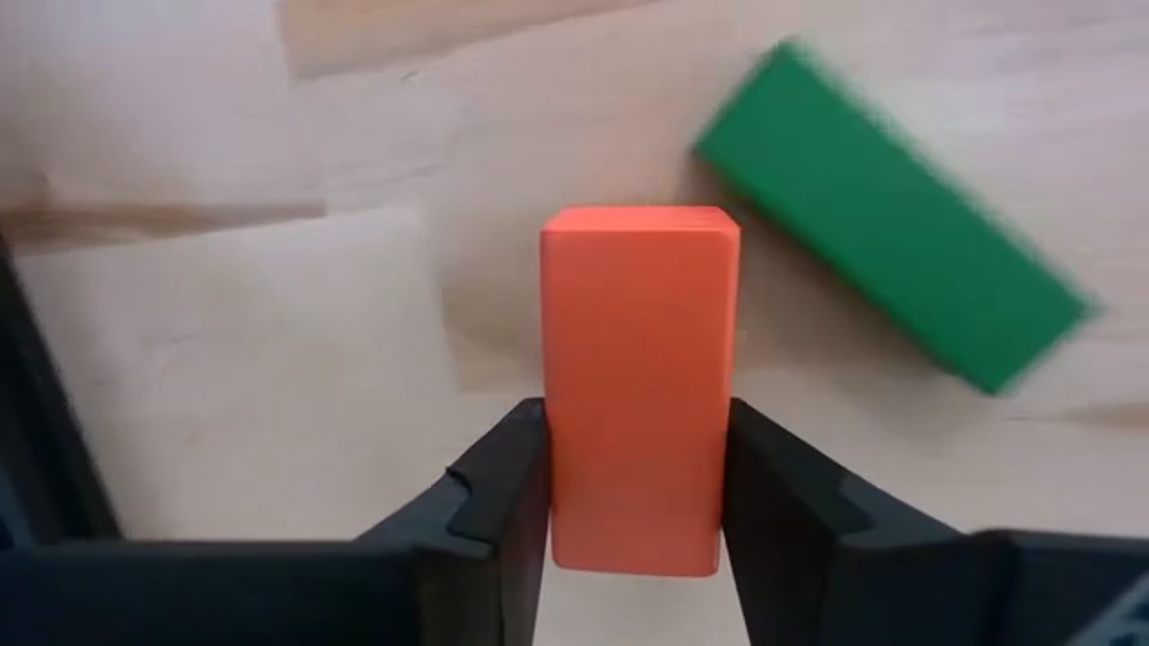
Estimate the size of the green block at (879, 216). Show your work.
Physical size: about 6.9 cm
Edges: (738, 90), (1037, 356)
Apparent size = sqrt((1037 - 738)^2 + (356 - 90)^2) = 400 px
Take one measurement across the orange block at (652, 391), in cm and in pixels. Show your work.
Physical size: about 2.9 cm
Edges: (546, 391), (729, 391)
Apparent size = 729 - 546 = 183 px
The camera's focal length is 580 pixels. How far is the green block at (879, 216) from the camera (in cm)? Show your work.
Distance from the camera = focal length * physical size / apparent size = 580 * 6.9 / 400 = 10.0 cm
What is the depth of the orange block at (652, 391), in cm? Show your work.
Distance from the camera = focal length * physical size / apparent size = 580 * 2.9 / 183 = 9.2 cm
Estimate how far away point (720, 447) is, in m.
0.091
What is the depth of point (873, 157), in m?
0.098
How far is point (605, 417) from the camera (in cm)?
9.4
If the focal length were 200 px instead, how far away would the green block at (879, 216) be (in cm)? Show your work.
Distance from the camera = focal length * physical size / apparent size = 200 * 6.9 / 400 = 3.5 cm
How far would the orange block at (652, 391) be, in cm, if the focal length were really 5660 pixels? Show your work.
Distance from the camera = focal length * physical size / apparent size = 5660 * 2.9 / 183 = 89.7 cm
